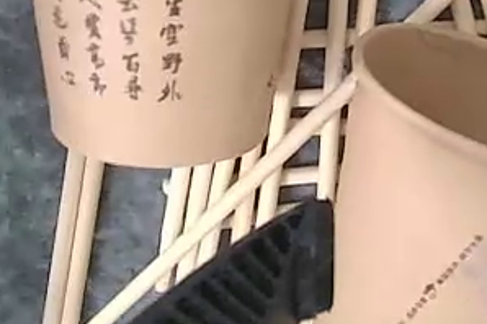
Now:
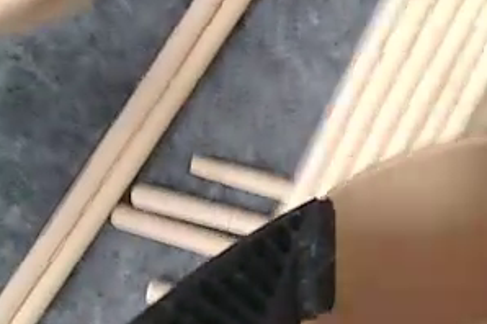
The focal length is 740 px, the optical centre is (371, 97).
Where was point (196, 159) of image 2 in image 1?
hidden
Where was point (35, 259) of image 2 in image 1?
[68, 189]
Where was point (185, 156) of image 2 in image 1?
hidden
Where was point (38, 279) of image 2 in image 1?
[78, 204]
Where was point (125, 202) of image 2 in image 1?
hidden
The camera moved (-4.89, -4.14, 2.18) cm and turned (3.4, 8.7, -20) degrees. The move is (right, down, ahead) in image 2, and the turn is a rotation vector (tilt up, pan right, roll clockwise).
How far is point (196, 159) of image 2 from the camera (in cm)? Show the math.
Match in image 1: hidden, so can't triangulate
Estimated depth ~ 20.1 cm
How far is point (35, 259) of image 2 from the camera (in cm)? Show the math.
Match in image 1: (68, 189)
Lens distortion: small
Corrected for the turn = (68, 189) rotated by (-3.4, -8.7, 20) degrees = (-96, 103)
Shift in y = 103 - 259 = -156 px
Pixels from centre = 103 - 97 = 6 px
Depth = (focal length * move down - pixels from centre * move ahead) / shift = (740 * (-4.14) - 6 * 2.18) / (-156) = (-3063.6 - 13.08) / (-156) = -3076.68 / (-156) = 19.7 cm
